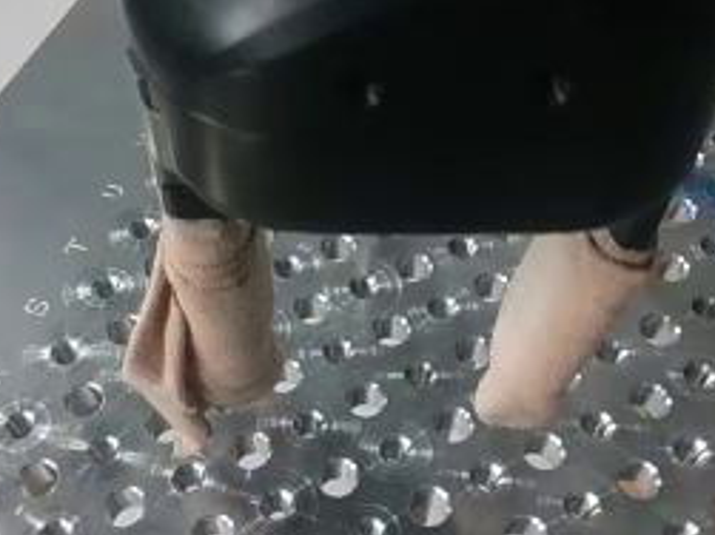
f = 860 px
[request] I want the depth gap: how far behind pixel <599, 320> is pixel <679, 490>? No need to be exact.
[reply] Roughly 2 inches
[request] Camera-to-pixel <240, 499> range? No need to be exact.
[reply] Roughly 7 inches
[request] please estimate depth for pixel <15, 175>
No need to be exact.
[reply] Roughly 9 inches
[request] What is the depth value of pixel <132, 488>? No need to be exact.
[reply] Roughly 7 inches
[request] Tell me the distance from the camera to pixel <710, 525>. No need to be exact.
[reply] Roughly 7 inches
[request] Please verify whether the lens is less than 20 inches from pixel <9, 422>. Return a boolean.
[reply] True
